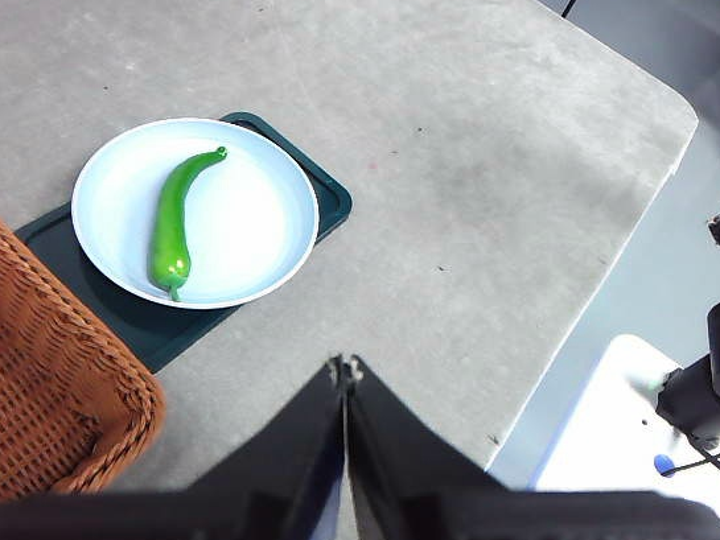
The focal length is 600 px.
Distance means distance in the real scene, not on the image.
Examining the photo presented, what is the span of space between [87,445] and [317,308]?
20.3cm

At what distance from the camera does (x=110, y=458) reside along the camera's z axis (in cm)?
35.1

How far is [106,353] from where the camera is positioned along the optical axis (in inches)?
15.13

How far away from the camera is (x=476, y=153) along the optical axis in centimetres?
68.2

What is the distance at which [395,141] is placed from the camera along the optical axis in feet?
2.165

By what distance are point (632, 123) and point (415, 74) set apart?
295 millimetres

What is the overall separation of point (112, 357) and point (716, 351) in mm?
456

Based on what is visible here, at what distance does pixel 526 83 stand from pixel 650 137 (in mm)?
174

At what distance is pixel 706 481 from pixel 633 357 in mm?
119

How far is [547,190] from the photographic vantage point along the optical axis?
67.8 cm

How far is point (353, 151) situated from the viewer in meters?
0.636

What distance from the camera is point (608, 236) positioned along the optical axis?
26.03 inches

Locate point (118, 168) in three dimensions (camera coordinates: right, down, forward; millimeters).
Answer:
(-220, -93, 540)

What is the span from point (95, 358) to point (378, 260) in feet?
0.869

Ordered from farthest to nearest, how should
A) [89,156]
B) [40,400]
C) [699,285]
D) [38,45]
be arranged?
[699,285] → [38,45] → [89,156] → [40,400]

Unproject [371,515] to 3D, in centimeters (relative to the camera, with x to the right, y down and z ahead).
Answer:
(0.2, 3.9, 9.5)

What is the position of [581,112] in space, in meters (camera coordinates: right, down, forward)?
(0.284, -0.202, 0.775)

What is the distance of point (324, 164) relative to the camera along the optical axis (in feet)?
2.013

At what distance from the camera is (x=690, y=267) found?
189.3cm

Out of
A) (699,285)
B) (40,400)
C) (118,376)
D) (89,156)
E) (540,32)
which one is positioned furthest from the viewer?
(699,285)

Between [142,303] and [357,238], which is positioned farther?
[357,238]

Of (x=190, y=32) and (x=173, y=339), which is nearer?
(x=173, y=339)

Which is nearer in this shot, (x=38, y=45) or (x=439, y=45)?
(x=38, y=45)
